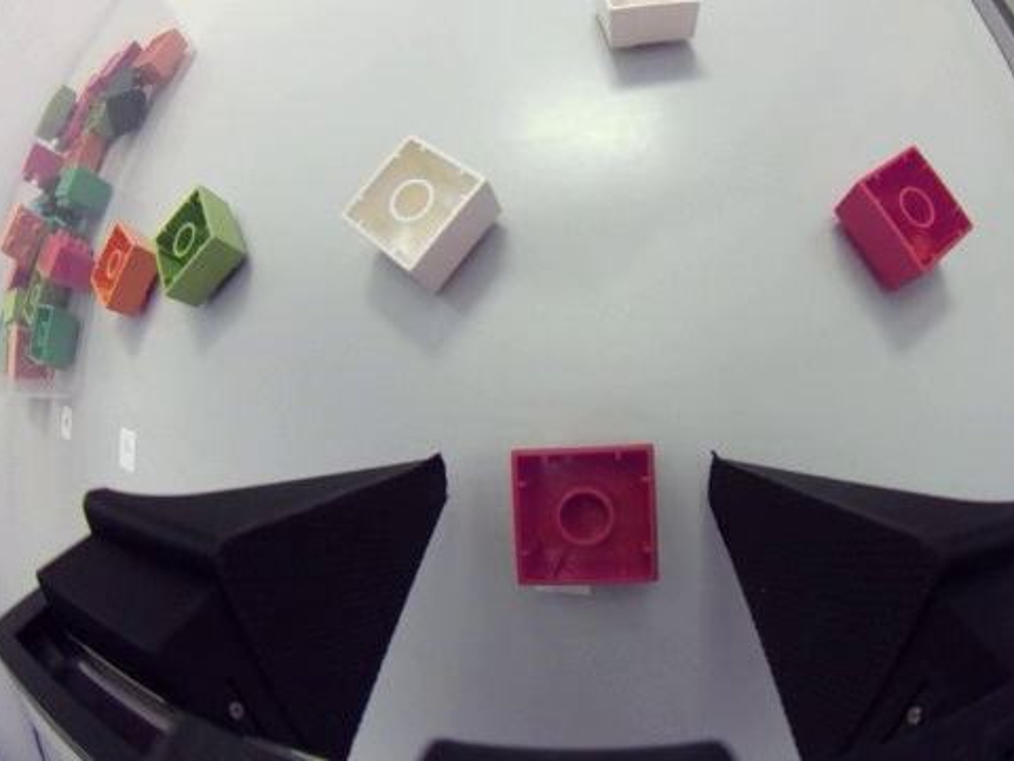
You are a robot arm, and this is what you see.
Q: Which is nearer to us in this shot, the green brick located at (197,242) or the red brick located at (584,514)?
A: red brick
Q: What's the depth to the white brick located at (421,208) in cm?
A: 12.1
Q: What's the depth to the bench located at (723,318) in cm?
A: 12.9
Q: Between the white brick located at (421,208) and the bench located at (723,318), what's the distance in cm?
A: 8.8
